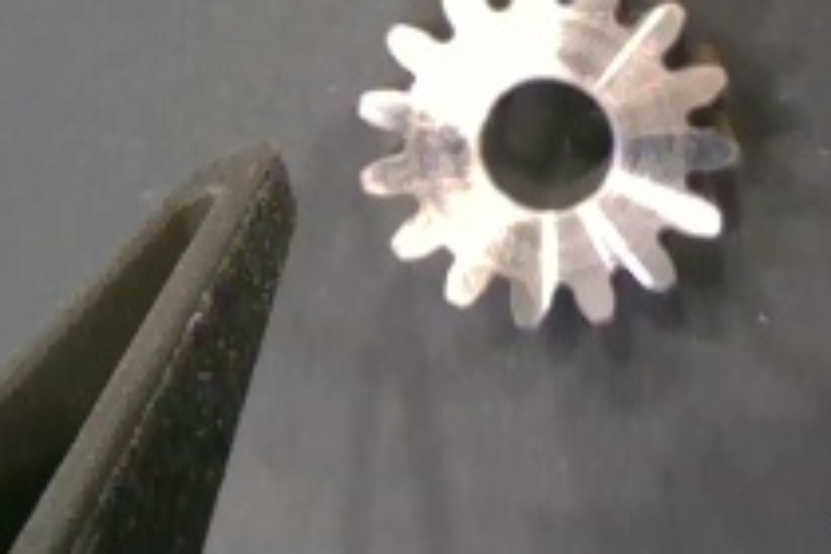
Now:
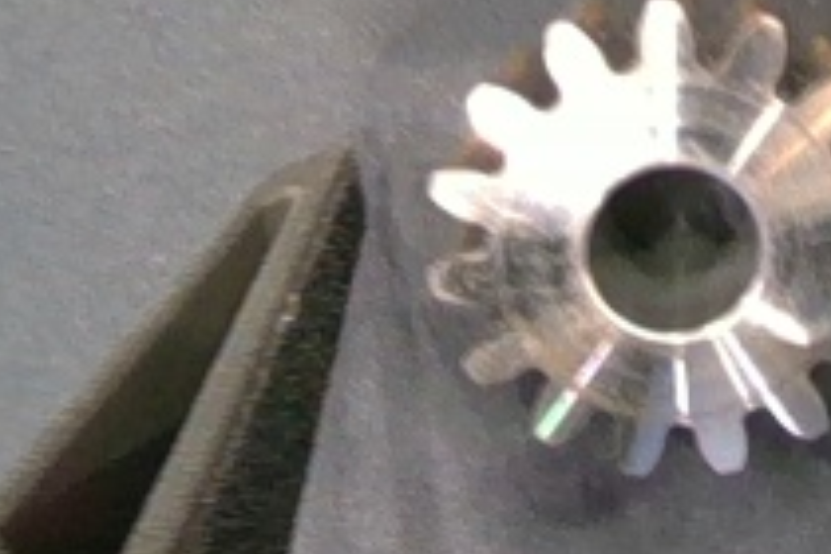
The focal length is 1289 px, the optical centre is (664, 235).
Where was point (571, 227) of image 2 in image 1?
[467, 131]
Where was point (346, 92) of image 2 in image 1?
[293, 51]
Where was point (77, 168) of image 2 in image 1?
[78, 124]
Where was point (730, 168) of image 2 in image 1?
[590, 79]
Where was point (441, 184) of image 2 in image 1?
[368, 102]
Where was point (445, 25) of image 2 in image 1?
out of view
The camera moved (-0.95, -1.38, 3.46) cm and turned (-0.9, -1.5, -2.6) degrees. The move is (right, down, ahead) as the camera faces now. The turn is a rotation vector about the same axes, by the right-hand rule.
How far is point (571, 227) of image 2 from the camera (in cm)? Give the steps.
In image 1: (467, 131)
Lens distortion: small
Without the rotation = (467, 131) rotated by (0.9, 1.5, 2.6) degrees = (506, 103)
Shift in y = 103 - 227 = -124 px
Pixels from centre = 103 - 235 = -132 px
Depth = (focal length * move down - pixels from centre * move ahead) / shift = (1289 * (-1.38) - (-132) * 3.46) / (-124) = (-1778.82 - (-456.72)) / (-124) = -1322.1 / (-124) = 10.7 cm
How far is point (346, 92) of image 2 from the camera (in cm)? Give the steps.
In image 1: (293, 51)
Lens distortion: small
Without the rotation = (293, 51) rotated by (0.9, 1.5, 2.6) degrees = (338, 16)
Shift in y = 16 - 92 = -76 px
Pixels from centre = 16 - 235 = -219 px
Depth = (focal length * move down - pixels from centre * move ahead) / shift = (1289 * (-1.38) - (-219) * 3.46) / (-76) = (-1778.82 - (-757.74)) / (-76) = -1021.08 / (-76) = 13.4 cm
